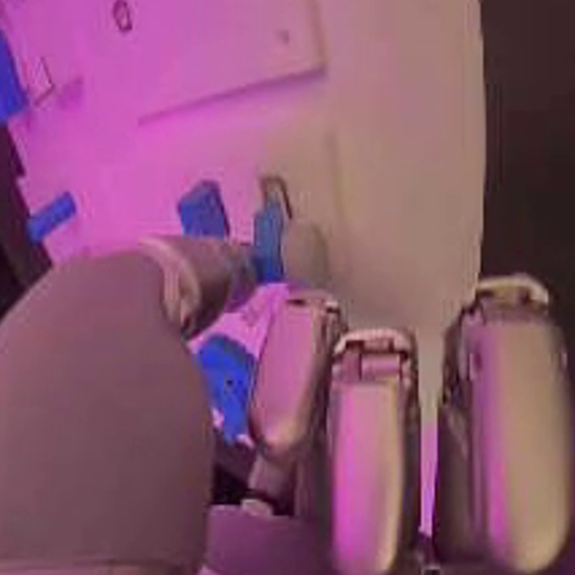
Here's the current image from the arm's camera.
[request] What's the range from the camera to pixel x=325, y=176?
[A] 0.14 m
[B] 0.37 m
[C] 0.61 m
[D] 0.22 m
[reply] [A] 0.14 m
[request] What's the range from the camera to the board at x=363, y=6?
[A] 0.07 m
[B] 0.03 m
[C] 0.10 m
[D] 0.04 m
[reply] [C] 0.10 m
[request] What's the range from the camera to pixel x=417, y=217?
[A] 0.13 m
[B] 0.19 m
[reply] [A] 0.13 m
